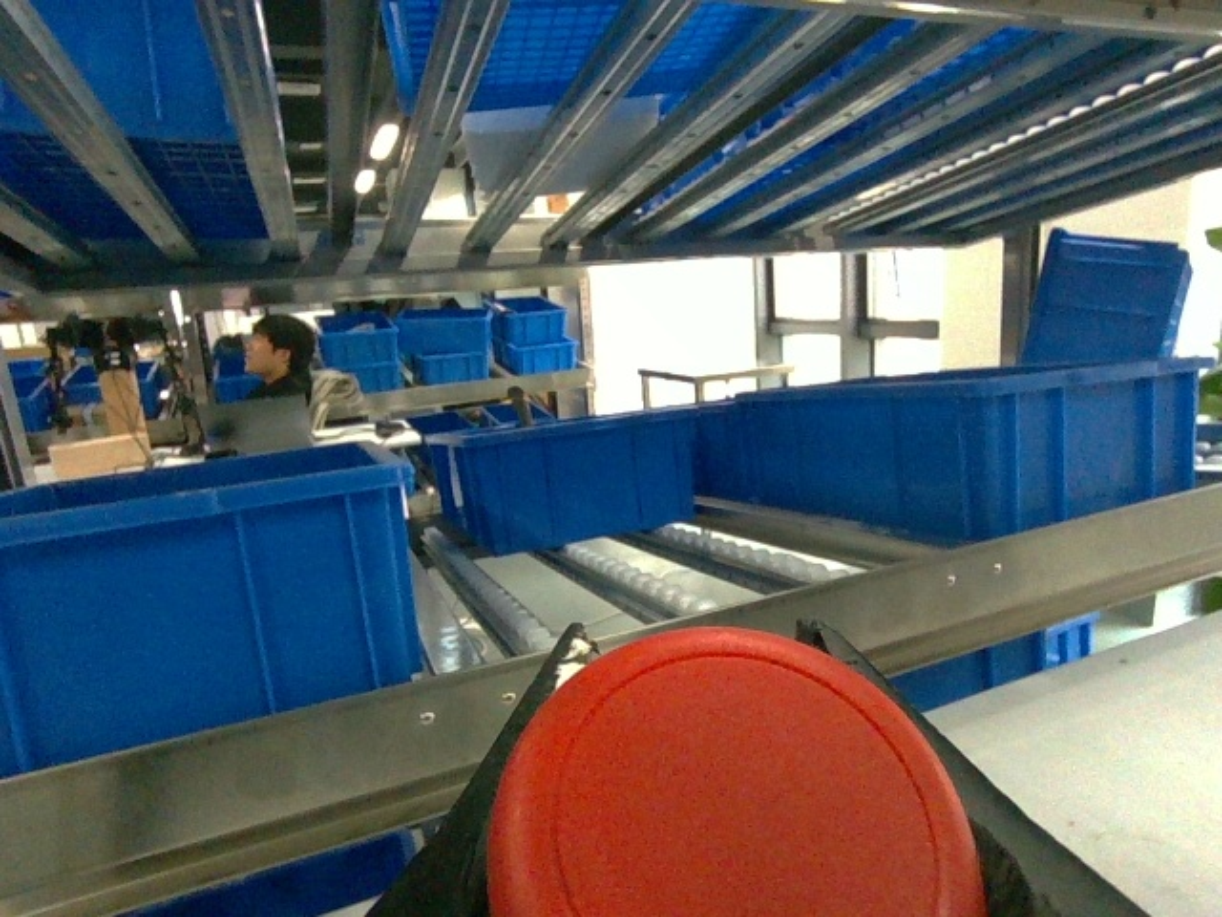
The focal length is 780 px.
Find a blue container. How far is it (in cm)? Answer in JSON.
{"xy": [548, 486], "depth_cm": 107.0}
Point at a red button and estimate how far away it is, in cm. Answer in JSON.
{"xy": [718, 772], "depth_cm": 6.2}
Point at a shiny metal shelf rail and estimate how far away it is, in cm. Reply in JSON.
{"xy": [104, 835], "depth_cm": 45.0}
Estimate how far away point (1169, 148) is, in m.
1.190
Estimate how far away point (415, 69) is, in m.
0.724
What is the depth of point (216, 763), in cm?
46.9
